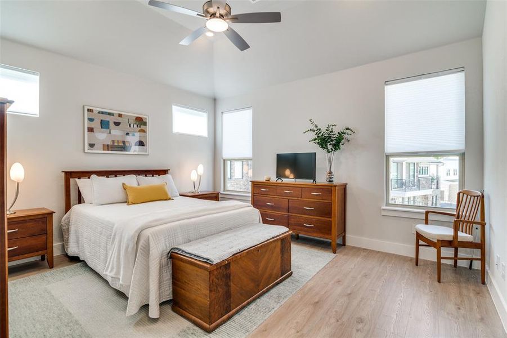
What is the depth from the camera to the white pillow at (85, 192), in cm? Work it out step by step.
Edges: (82, 178), (86, 203)
Physical size parallel to the image plane ≈ 34.6 cm
Size in pixels = sqrt((86 - 82)^2 + (203 - 178)^2) = 25 px
Focal length ≈ 250 px
Depth = focal length * physical size / size in pixels = 250 * 34.6 / 25 = 346.0 cm
